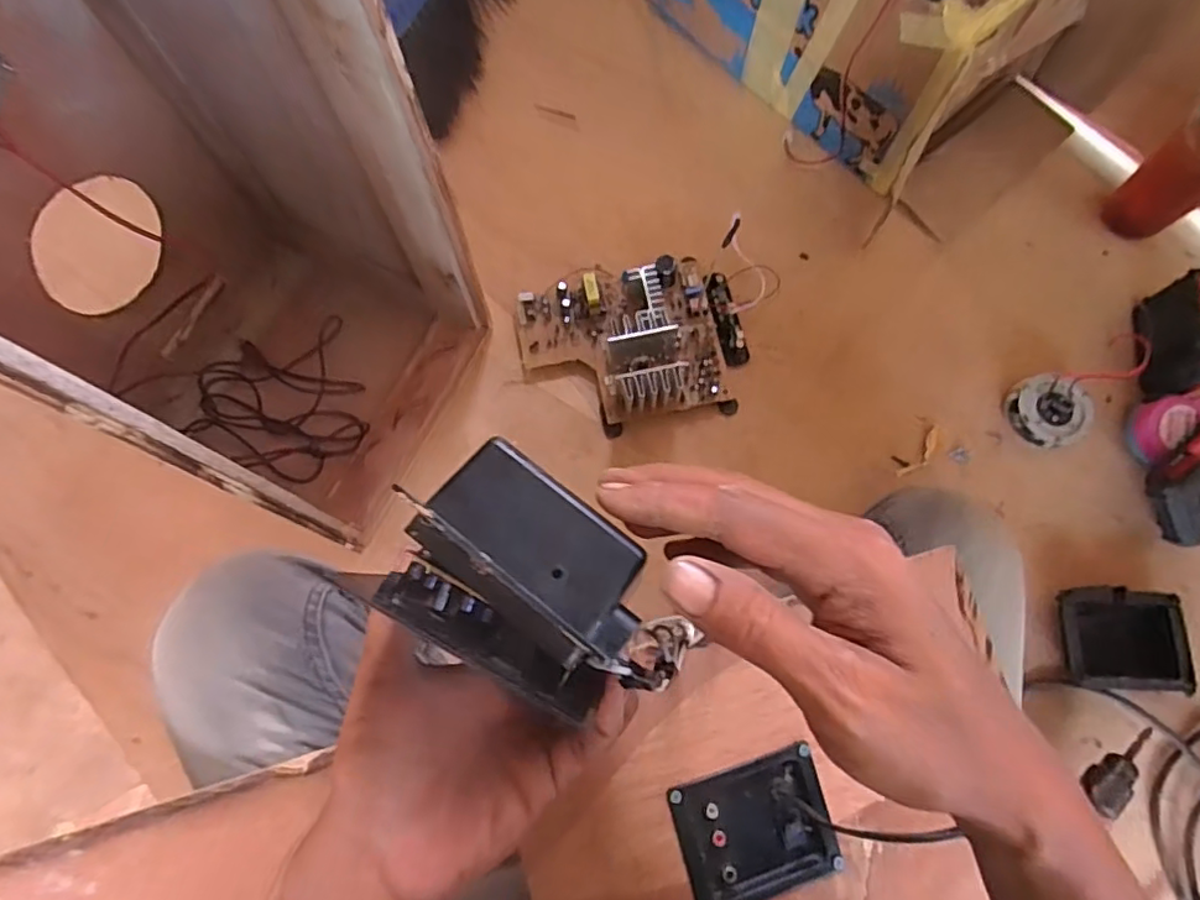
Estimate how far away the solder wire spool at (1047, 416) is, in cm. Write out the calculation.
Endpoints: (1003, 411), (1093, 411)
True size: about 8.7 cm
Size in pixels = 1093 - 1003 = 90 px
Focal length: about 690 px
Distance = focal length * true size / size in pixels = 690 * 8.7 / 90 = 66.7 cm
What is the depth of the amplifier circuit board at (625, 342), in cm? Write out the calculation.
Endpoints: (517, 345), (748, 347)
True size: about 22.6 cm
Size in pixels = sqrt((748 - 517)^2 + (347 - 345)^2) = 231 px
Distance = focal length * true size / size in pixels = 690 * 22.6 / 231 = 67.5 cm
